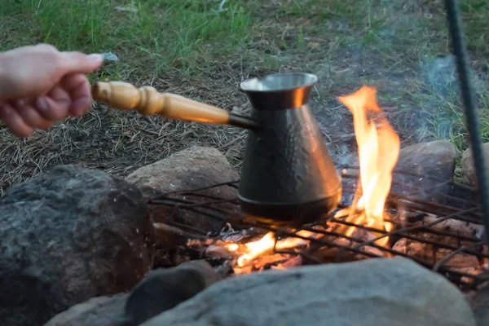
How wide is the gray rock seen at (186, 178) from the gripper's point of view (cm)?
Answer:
11.3 cm
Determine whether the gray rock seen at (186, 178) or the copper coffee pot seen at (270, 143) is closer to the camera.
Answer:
the copper coffee pot
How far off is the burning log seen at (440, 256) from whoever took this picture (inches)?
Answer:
41.1 in
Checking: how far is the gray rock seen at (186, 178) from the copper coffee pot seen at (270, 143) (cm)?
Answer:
27.1 cm
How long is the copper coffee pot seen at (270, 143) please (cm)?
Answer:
25.0 cm
